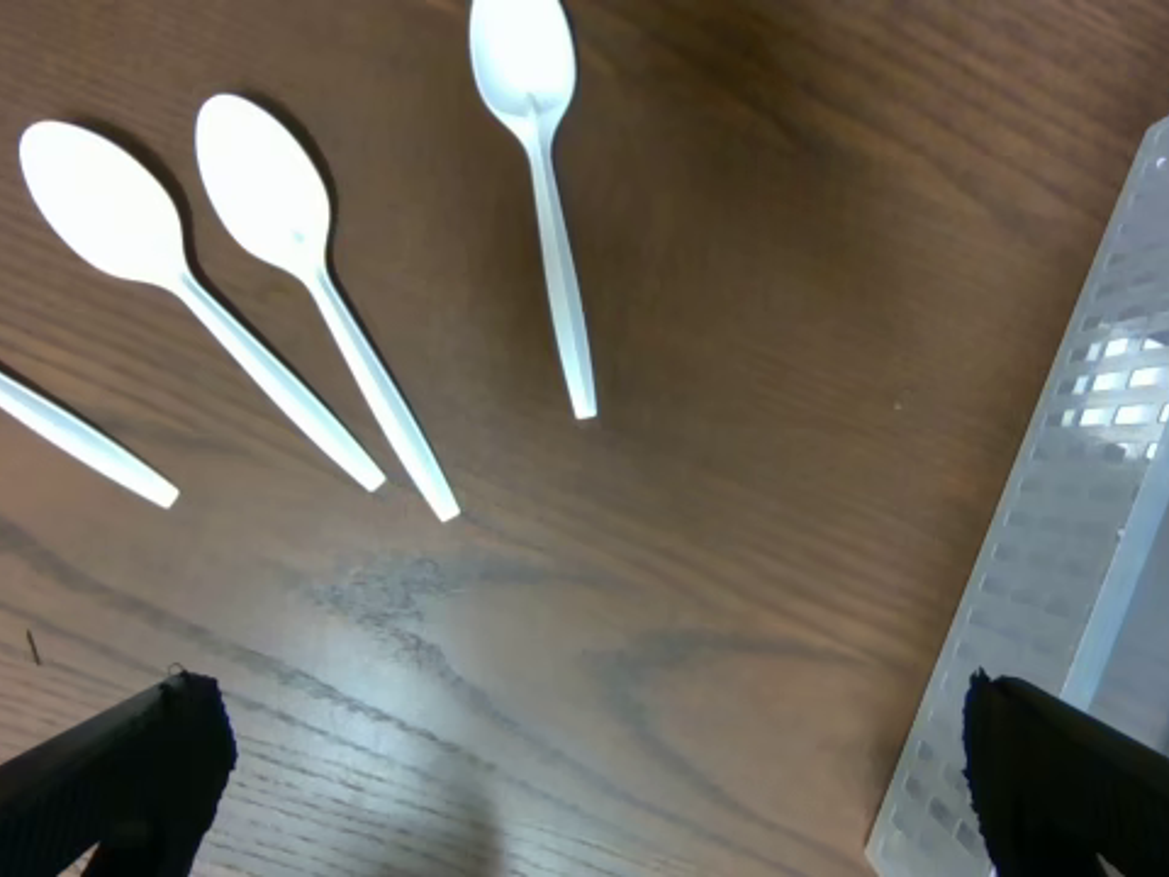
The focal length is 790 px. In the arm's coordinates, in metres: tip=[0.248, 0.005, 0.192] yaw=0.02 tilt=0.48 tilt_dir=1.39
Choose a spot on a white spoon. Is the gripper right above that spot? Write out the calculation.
White spoon: at (519, 96)
Going straight down, the gripper lands at: (528, 538)
Offset right in the image ≈ -0.005 m
Offset up in the image ≈ 0.164 m
Image right, in the arm's axes = (cos(yaw), sin(yaw)) = (cos(0.02), sin(0.02)) = (1.000, 0.020)
Image up, in the arm's axes = (-sin(yaw), cos(yaw)) = (-0.020, 1.000)
Move = offset right × image right + offset up × image up = -0.005 × (1.000, 0.020) + 0.164 × (-0.020, 1.000) = (-0.008, 0.164) m
Target = tip + move = (0.248, 0.005) + (-0.008, 0.164) = (0.240, 0.169) m
Distance to move = √((-0.008)² + 0.164²) = 0.164 m
Lined up (within 0.02 m)? 0.164 ≥ 0.02, so no
